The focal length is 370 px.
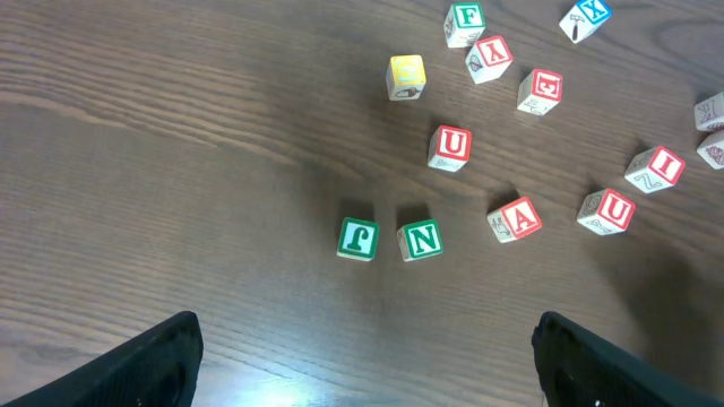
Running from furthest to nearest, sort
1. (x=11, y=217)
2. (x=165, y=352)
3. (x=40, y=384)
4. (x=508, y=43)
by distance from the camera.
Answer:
(x=508, y=43)
(x=11, y=217)
(x=40, y=384)
(x=165, y=352)

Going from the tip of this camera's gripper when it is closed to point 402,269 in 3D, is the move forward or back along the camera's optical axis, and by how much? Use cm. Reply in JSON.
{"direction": "forward", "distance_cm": 23.6}

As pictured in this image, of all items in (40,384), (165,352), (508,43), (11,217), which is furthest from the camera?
(508,43)

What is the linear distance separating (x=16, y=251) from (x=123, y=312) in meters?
0.105

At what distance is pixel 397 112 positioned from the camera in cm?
36.6

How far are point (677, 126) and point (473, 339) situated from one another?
1.060ft

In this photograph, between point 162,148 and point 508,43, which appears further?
point 508,43

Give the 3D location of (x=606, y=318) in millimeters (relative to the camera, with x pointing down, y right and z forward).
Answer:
(106, 226, 339)

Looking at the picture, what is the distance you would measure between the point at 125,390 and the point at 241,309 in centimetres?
25.6

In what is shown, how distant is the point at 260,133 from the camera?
0.347 metres

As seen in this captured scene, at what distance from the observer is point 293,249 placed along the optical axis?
12.85 inches

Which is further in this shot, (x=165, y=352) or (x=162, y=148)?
(x=162, y=148)

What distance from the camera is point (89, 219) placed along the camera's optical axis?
1.036 ft

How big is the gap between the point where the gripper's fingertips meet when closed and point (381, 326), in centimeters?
23.6

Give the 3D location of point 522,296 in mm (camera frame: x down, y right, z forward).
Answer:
(85, 145, 336)

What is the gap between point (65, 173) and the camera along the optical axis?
0.322 meters

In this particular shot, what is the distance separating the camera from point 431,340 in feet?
1.051

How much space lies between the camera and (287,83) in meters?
0.362

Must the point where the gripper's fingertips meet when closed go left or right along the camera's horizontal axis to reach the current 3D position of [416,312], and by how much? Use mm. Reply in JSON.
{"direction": "right", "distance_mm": 47}

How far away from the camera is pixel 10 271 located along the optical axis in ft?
0.987

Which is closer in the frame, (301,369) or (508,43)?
(301,369)

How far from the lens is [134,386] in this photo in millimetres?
71

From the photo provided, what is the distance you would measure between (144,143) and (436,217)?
278mm

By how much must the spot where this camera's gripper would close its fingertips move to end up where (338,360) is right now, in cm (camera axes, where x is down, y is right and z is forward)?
(9.8, -2.1, 21.5)

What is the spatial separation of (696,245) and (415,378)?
12.23 inches

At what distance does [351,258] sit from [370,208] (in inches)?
1.93

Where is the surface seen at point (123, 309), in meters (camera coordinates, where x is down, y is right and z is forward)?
(0.087, -0.200, 0.303)
